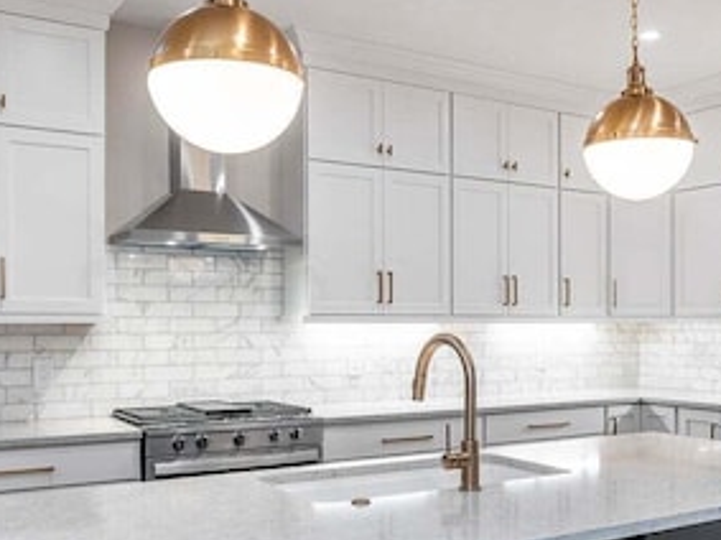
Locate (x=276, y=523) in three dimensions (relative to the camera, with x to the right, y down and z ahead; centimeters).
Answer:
(-17, 53, 192)

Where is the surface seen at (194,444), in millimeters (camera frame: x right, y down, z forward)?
(-636, 686, 3676)

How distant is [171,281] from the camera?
443 cm

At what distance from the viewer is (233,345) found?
4.54 meters

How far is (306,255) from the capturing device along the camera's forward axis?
4397mm

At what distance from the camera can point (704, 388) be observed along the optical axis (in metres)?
5.30

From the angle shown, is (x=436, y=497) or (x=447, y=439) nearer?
(x=436, y=497)

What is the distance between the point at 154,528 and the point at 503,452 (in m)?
1.19

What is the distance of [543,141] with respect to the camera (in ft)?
16.8

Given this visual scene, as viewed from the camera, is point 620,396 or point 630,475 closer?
point 630,475

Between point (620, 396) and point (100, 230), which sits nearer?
point (100, 230)

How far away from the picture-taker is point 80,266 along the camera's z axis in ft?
12.9

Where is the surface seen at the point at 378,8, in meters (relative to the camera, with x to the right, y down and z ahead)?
(0.09, -1.11, 4.05)

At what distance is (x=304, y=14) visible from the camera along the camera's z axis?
4161 mm

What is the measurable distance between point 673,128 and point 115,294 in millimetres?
2757

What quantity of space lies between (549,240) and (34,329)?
265 centimetres

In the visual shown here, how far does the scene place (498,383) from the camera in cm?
525

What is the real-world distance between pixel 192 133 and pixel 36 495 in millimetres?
992

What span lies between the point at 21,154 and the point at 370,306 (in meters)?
1.64

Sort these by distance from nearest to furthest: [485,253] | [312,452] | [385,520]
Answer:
[385,520], [312,452], [485,253]

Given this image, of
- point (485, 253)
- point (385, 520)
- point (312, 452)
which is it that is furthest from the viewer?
point (485, 253)

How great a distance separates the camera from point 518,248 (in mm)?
4973

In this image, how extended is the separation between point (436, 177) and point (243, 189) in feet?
3.21
